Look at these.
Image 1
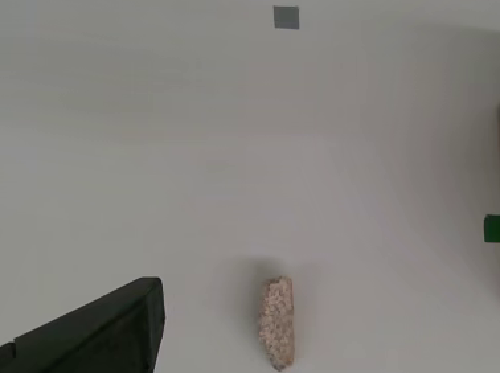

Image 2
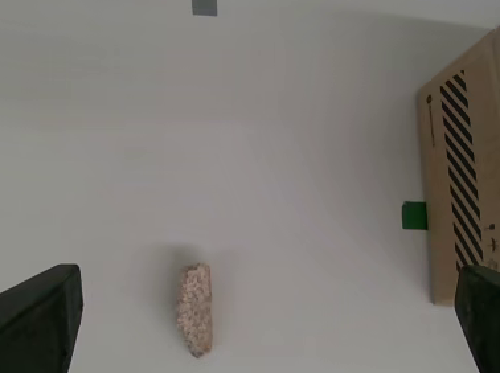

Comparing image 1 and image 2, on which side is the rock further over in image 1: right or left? right
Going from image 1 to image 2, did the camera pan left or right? right
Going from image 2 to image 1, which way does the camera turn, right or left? left
